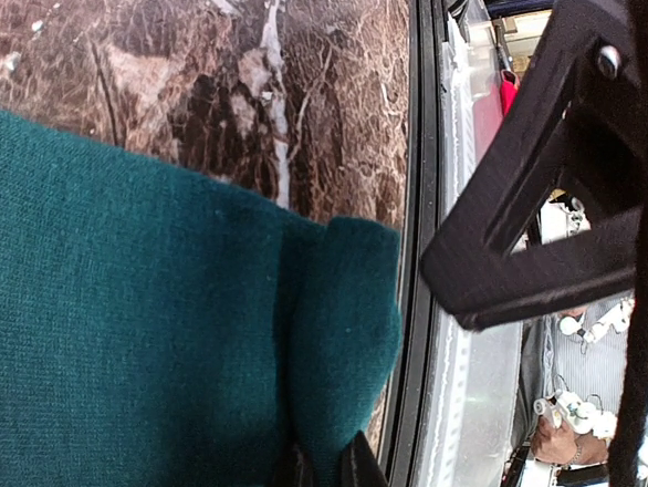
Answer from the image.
- How far does the teal sock at <140, 344> lie from the point of view of this shot?
A) 2.3 inches B) 0.7 inches C) 1.3 inches
- A) 2.3 inches
- How far does the point at <60, 121> lie from the point of view of this shot?
A) 4.4 inches B) 2.0 inches
- B) 2.0 inches
- How far does the point at <352, 81> lie from the point of view of this shot?
A) 5.3 inches B) 22.2 inches C) 10.9 inches
- A) 5.3 inches
- How far does the point at <414, 319> lie from the point of view of this shot?
A) 9.8 inches B) 4.7 inches C) 6.8 inches D) 14.1 inches
- C) 6.8 inches
- How far does the point at <311, 319> lie from the point of view of this shot?
A) 3.4 inches B) 10.2 inches C) 17.8 inches D) 5.9 inches
- A) 3.4 inches
